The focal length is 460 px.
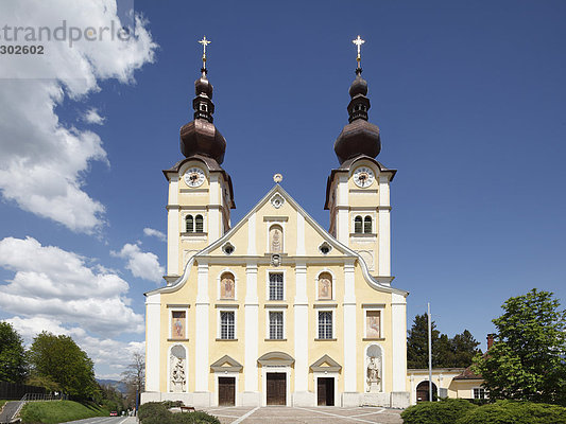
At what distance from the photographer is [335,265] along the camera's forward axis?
31.9m

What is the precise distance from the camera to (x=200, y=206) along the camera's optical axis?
41502mm

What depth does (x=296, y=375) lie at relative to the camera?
30.0 meters

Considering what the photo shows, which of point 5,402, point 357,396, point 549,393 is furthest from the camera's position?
point 5,402

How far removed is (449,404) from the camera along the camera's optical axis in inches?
647

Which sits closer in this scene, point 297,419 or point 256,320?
point 297,419

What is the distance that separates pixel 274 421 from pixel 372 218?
23.5 m

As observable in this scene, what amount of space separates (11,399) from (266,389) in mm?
28452

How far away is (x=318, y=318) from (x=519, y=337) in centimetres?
1330

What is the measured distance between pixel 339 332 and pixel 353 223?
12360 mm

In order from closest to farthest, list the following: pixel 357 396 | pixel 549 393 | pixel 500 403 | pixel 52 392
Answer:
pixel 500 403
pixel 549 393
pixel 357 396
pixel 52 392

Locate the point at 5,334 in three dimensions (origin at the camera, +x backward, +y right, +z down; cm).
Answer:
(-5710, -3431, 1519)

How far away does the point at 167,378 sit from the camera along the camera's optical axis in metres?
29.9

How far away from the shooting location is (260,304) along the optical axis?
102 ft

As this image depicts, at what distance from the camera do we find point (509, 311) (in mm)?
21724

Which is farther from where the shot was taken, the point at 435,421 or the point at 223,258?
the point at 223,258

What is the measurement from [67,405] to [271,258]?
112 feet

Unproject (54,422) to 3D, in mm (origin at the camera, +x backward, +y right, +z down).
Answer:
(-40373, -20025, 18500)

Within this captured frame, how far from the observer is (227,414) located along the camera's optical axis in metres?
23.2

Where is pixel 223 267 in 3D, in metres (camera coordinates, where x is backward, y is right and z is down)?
(-31.95, -4.16, 3.90)

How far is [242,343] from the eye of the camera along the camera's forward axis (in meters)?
30.5

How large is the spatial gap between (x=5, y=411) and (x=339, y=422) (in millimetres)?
30487

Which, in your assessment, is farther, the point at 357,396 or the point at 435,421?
the point at 357,396
